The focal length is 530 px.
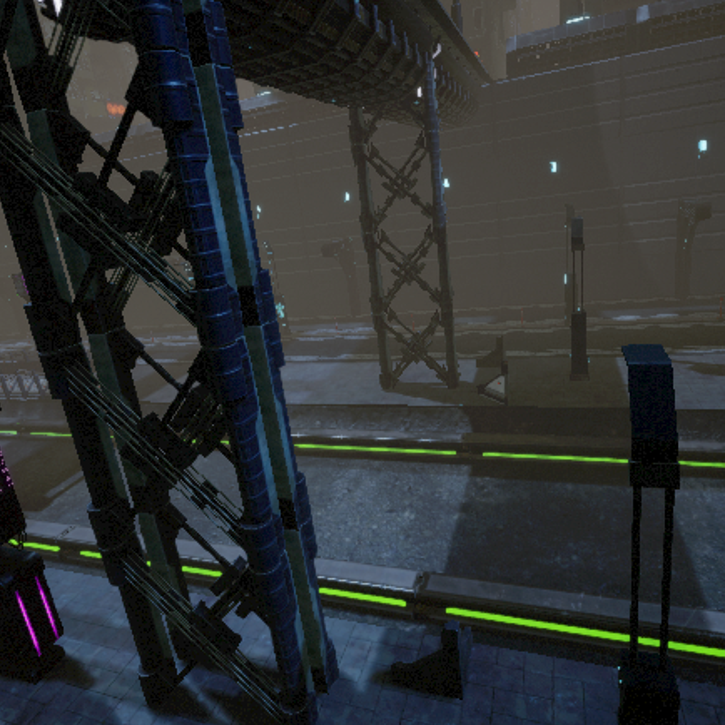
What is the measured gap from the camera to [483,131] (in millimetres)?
28870

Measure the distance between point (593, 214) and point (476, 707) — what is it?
86.5ft

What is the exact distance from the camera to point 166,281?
235 inches

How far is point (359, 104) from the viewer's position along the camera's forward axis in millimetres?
17539

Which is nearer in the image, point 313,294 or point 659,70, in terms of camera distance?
point 659,70

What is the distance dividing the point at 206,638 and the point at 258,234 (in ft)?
99.4

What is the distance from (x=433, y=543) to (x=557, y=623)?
365 centimetres

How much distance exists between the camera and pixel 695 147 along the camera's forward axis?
2656cm

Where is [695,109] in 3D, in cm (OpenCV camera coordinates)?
(1563, -1196, 2589)

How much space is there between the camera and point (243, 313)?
6666 mm

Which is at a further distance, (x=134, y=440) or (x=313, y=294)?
(x=313, y=294)

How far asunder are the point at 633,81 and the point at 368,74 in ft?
64.4

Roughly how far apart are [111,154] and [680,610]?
1150 centimetres

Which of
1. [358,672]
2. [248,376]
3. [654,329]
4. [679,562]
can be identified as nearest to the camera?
[248,376]

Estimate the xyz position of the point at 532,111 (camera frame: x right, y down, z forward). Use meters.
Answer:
(8.66, -12.99, 27.88)

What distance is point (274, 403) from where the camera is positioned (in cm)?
695

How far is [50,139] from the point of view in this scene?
6.70 metres

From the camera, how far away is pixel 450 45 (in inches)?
770

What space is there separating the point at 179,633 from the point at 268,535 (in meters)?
2.66

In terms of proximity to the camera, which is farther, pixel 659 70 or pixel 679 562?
pixel 659 70

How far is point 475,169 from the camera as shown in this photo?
29823 mm

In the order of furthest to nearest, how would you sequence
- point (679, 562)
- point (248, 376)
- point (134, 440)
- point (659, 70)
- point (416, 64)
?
point (659, 70) > point (416, 64) > point (679, 562) > point (134, 440) > point (248, 376)

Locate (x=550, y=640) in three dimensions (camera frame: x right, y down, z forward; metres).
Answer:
(3.48, 5.20, 10.28)
